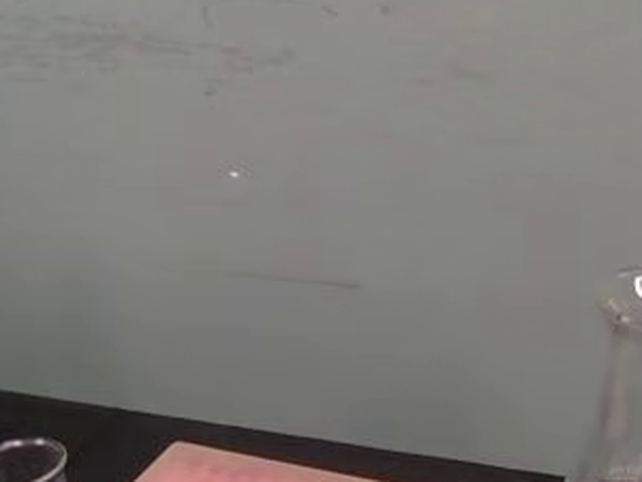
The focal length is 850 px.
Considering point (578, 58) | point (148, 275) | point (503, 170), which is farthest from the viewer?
point (148, 275)

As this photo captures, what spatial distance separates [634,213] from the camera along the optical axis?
23.53 inches

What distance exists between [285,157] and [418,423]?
25.2cm

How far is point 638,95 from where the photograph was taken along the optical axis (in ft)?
1.872

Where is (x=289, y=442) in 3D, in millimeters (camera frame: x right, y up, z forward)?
(-15, -104, 434)

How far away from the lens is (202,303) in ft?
2.464

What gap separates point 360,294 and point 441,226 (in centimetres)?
9.3

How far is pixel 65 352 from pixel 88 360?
0.025 metres

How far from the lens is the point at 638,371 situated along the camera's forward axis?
0.732 ft

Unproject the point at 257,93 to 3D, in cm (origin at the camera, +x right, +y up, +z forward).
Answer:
(-4.8, 11.5, 66.8)

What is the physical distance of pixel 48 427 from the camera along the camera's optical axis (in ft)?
1.510

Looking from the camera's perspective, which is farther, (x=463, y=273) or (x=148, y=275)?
(x=148, y=275)

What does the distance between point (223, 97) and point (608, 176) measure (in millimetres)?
303

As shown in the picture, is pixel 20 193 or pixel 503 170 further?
pixel 20 193

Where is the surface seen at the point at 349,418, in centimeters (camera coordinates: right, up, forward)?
(2.6, -15.7, 74.0)

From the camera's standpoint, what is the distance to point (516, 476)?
1.320 ft

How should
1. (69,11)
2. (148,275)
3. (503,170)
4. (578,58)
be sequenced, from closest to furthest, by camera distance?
(578,58), (503,170), (69,11), (148,275)

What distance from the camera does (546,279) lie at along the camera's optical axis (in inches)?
25.04

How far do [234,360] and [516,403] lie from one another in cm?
25.2

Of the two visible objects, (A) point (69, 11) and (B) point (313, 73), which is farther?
(A) point (69, 11)

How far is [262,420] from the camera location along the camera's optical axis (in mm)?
772

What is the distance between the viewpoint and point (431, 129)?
62.9cm

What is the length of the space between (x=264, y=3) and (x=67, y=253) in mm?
300
